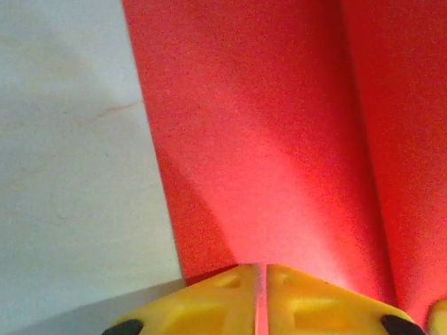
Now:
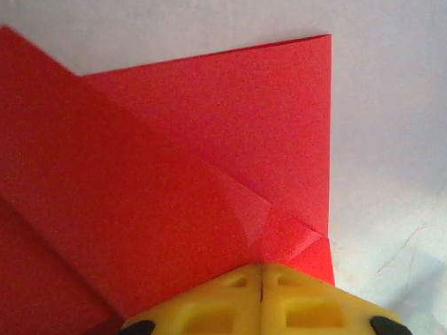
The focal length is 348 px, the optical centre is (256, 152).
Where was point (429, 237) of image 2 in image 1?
out of view
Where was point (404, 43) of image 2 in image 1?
out of view
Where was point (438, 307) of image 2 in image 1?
out of view
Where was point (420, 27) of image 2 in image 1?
out of view
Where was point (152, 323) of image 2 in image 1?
on the gripper
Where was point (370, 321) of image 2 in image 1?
on the gripper
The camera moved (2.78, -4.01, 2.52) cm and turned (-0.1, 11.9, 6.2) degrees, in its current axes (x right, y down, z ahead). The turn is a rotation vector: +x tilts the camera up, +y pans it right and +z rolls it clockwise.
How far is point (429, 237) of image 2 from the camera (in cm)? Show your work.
Same point in image 1: out of view, so can't triangulate
Depth ≈ 18.2 cm
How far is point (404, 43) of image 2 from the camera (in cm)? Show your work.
Same point in image 1: out of view, so can't triangulate
Depth ≈ 11.2 cm
